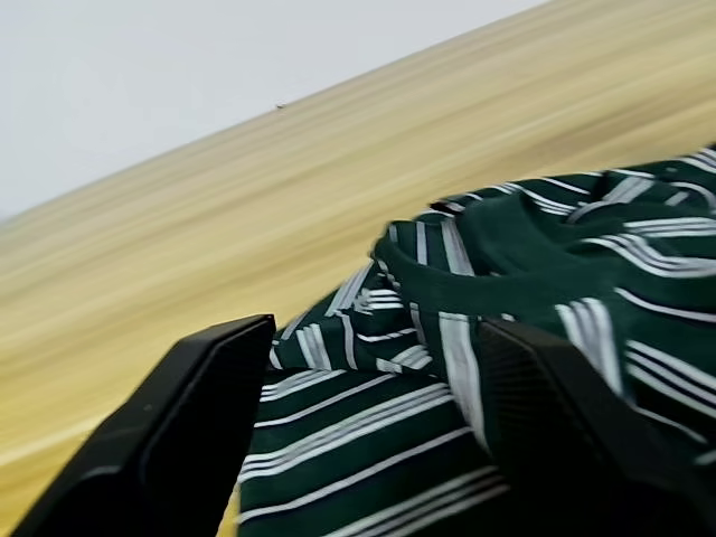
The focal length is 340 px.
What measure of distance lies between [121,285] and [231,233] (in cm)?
11.1

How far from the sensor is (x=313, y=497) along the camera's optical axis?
129 mm

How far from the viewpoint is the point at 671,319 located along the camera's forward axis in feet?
0.401

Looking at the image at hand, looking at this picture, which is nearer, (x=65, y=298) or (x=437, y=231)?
(x=437, y=231)

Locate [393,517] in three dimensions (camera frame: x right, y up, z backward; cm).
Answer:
(1.0, -7.8, -11.6)

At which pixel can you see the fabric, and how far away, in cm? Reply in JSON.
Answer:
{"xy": [448, 369], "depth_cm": 13.8}

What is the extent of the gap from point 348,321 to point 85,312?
27.2 cm

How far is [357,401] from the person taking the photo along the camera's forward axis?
0.151 meters

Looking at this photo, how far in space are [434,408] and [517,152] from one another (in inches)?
9.49

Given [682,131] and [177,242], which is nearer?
[682,131]

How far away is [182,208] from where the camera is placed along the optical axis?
17.21 inches

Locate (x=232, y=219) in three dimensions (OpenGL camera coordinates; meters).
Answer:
(-0.140, 0.074, -0.360)

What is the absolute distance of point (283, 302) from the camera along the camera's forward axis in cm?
23.1

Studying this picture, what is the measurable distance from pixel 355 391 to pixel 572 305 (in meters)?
0.096

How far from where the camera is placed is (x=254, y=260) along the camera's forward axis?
284 millimetres

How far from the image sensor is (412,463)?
0.127 metres

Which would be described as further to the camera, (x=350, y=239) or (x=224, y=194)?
(x=224, y=194)

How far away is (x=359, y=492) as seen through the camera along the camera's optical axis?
12.5 centimetres
